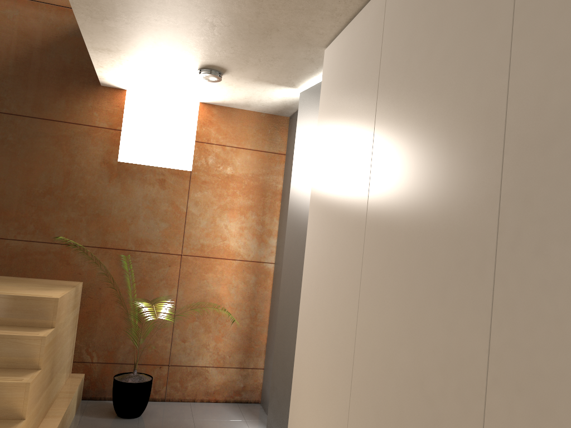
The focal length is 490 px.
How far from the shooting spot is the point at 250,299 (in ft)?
14.1

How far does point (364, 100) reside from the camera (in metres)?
2.16

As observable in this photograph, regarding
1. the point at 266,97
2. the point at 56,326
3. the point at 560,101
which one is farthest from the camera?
the point at 266,97

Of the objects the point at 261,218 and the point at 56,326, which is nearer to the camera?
the point at 56,326

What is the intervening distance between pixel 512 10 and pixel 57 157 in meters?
3.59

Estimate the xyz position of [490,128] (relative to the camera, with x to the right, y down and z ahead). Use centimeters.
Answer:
(53, -22, 129)

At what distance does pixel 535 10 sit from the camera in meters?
1.18

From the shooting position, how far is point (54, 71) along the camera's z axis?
3.96m

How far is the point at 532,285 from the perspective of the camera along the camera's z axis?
1.09 m

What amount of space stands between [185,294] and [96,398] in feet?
3.47

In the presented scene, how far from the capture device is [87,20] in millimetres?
2793

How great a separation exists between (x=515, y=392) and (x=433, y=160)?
72 centimetres

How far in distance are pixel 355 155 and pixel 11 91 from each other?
306cm

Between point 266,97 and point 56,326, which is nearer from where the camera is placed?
point 56,326

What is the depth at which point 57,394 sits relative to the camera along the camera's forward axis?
131 inches

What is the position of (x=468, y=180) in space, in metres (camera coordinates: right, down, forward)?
(0.50, -0.09, 1.36)

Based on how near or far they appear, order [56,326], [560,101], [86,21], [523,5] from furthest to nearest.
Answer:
1. [56,326]
2. [86,21]
3. [523,5]
4. [560,101]

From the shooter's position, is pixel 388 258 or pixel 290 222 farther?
pixel 290 222

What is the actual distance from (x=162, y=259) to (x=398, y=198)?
2.80 m

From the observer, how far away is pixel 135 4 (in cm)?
253

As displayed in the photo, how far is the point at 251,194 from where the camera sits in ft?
14.2

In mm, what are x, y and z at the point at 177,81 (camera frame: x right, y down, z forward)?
(-812, -1001, 3721)

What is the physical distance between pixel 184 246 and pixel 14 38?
2.11m
